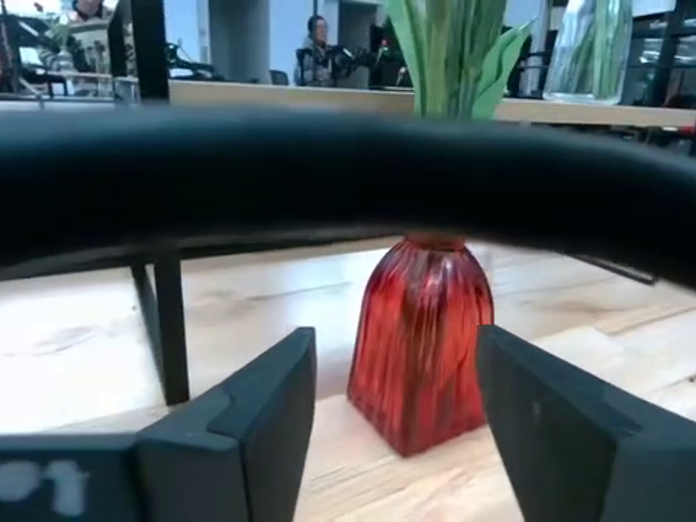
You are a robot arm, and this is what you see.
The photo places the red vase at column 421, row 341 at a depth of 191 mm.
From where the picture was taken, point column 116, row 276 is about 374 mm away.
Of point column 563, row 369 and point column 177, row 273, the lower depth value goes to point column 563, row 369.
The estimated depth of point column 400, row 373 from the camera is 197 mm.
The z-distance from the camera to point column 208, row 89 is 194 mm.
